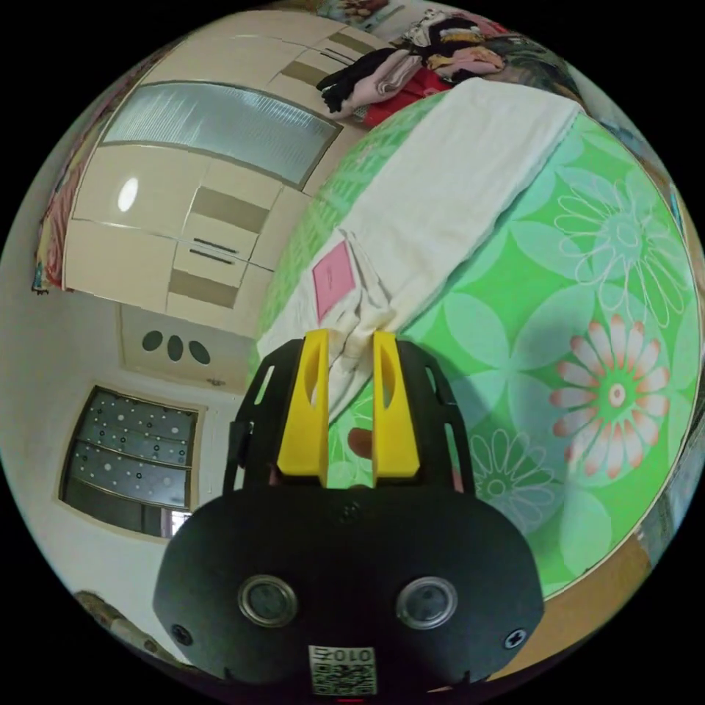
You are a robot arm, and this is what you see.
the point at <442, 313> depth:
14.1 centimeters
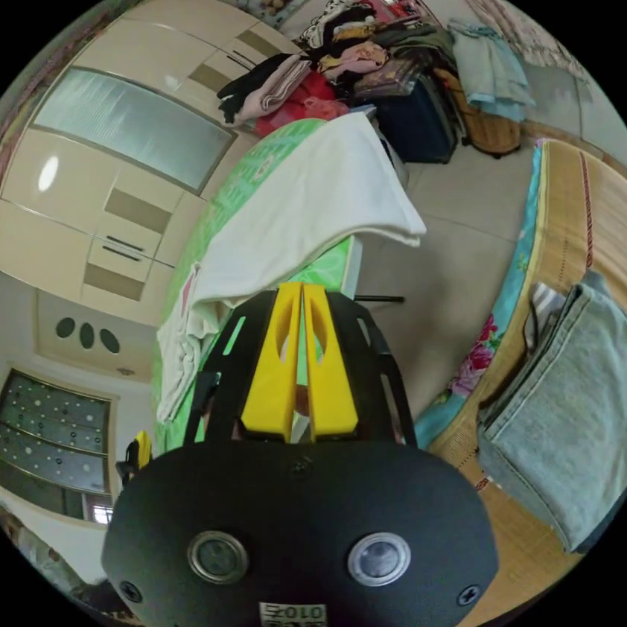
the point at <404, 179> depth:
114.8 centimeters
